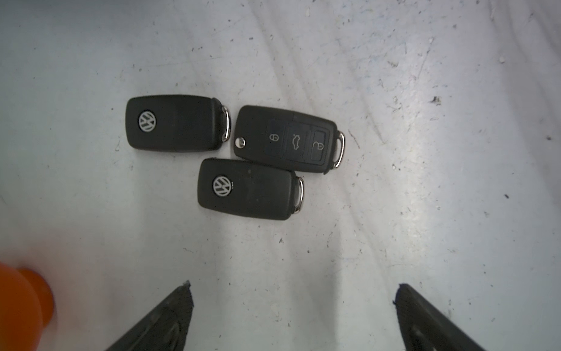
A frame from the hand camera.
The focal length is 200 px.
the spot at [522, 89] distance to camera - 116 millimeters.
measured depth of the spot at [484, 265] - 126 millimeters.
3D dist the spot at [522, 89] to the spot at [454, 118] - 40 millimeters.
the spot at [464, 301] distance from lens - 129 millimeters.
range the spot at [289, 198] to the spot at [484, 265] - 132 millimeters.
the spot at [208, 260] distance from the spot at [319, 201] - 89 millimeters.
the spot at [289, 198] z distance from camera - 123 millimeters.
